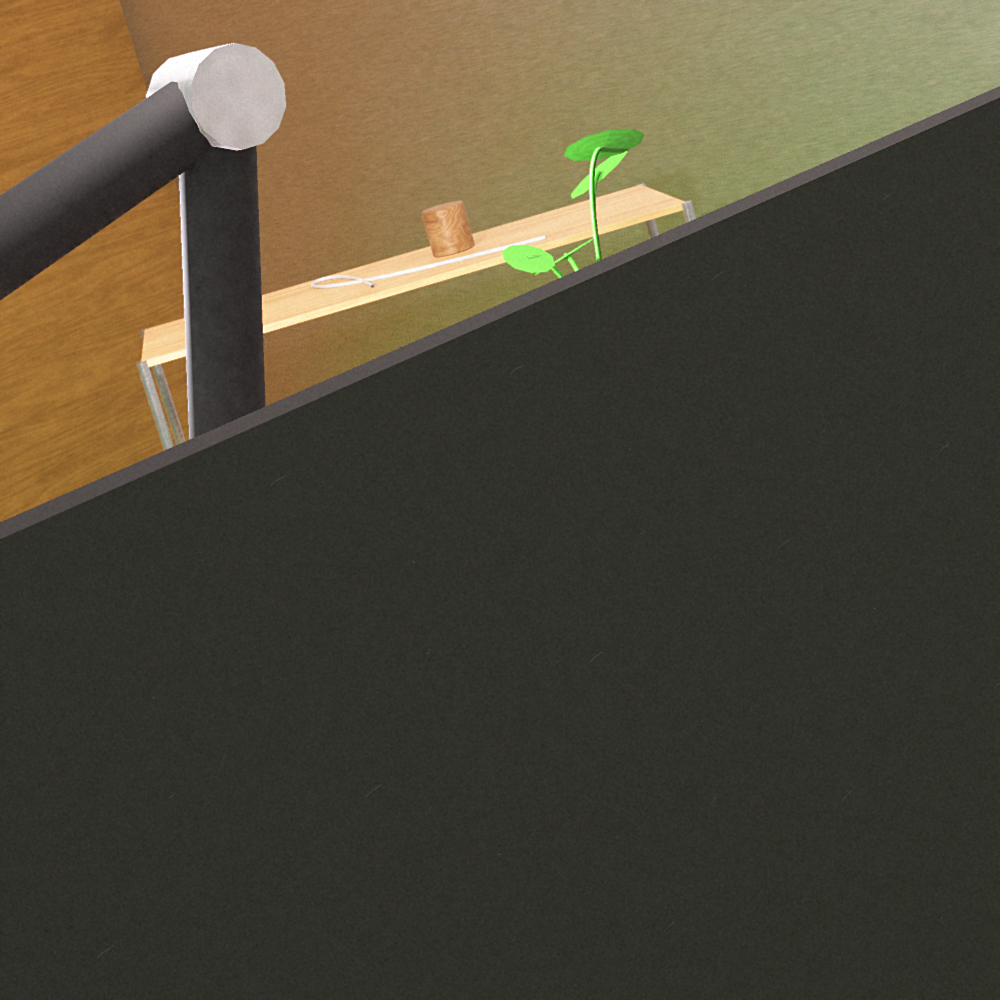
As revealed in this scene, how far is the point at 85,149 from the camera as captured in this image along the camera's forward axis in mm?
1286

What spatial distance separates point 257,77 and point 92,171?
4.86 inches

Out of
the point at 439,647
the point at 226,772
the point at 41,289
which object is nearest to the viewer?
the point at 226,772

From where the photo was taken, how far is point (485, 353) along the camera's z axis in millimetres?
726

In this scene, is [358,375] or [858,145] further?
[858,145]

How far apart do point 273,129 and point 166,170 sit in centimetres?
7.3

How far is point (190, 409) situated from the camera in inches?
53.68

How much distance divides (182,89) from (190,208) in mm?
72

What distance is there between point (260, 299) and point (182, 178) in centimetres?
8.7

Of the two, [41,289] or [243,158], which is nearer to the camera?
[243,158]

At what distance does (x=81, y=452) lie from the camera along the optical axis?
213.61 inches

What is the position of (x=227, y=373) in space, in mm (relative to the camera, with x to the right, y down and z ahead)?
(-166, -77, 1349)

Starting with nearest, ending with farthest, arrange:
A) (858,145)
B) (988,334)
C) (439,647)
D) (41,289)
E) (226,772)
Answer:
(226,772) → (439,647) → (988,334) → (858,145) → (41,289)

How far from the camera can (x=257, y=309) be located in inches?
53.53

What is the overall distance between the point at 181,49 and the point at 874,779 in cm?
492.3

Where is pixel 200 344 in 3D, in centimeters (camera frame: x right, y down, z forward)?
(-18.3, -9.5, 135.0)

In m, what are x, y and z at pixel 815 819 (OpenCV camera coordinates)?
(0.120, 0.121, 0.839)

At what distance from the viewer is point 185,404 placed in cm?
570.1

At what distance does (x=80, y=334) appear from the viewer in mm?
5443

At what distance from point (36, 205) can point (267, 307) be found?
64.77 inches

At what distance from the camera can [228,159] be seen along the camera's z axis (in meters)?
1.34

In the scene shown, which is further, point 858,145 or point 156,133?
point 858,145

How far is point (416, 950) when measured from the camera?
0.71 meters
